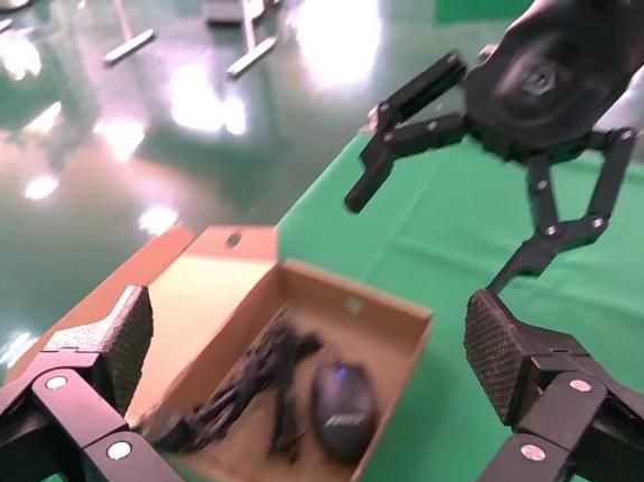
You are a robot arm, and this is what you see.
[request] Assuming grippers parked at each side edge of the image and the closer one picks things up, will the right gripper pick up the box at pixel (223, 288)?
A: yes
B: no
[reply] B: no
[request] Imagine arms parked at each side of the frame. Which arm, left or right, would need to stretch more to reach the box at pixel (223, 288)?
A: left
B: right
[reply] B: right
